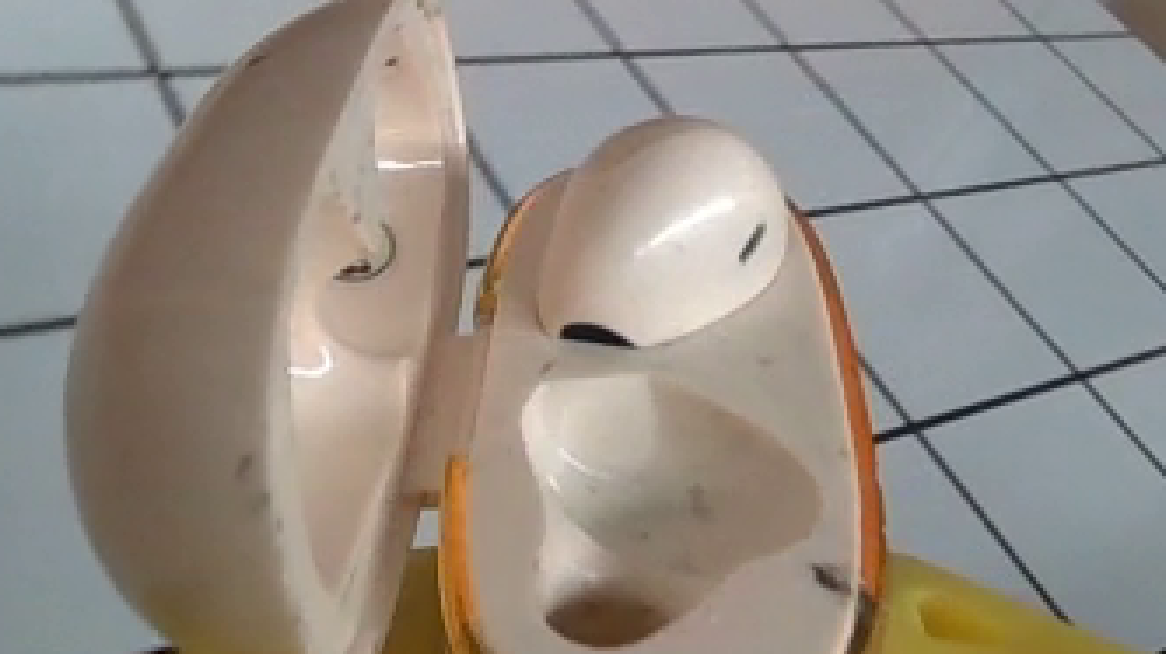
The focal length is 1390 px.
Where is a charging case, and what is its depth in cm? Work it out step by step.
Location: (663, 526)
Edge pixels: (101, 268), (872, 475)
Apparent span = sqrt((872 - 101)^2 + (475 - 268)^2) = 798 px
Actual span ≈ 4.2 cm
Depth = focal length * actual span / apparent span = 1390 * 4.2 / 798 = 7.3 cm
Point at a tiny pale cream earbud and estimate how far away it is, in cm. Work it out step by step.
Location: (670, 232)
Edge pixels: (551, 232), (789, 232)
Apparent span = 789 - 551 = 238 px
Actual span ≈ 1.6 cm
Depth = focal length * actual span / apparent span = 1390 * 1.6 / 238 = 9.3 cm
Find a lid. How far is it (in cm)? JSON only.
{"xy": [264, 327], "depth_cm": 6.1}
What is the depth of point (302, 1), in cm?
52.6
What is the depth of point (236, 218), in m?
0.067
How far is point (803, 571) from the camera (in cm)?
6.9
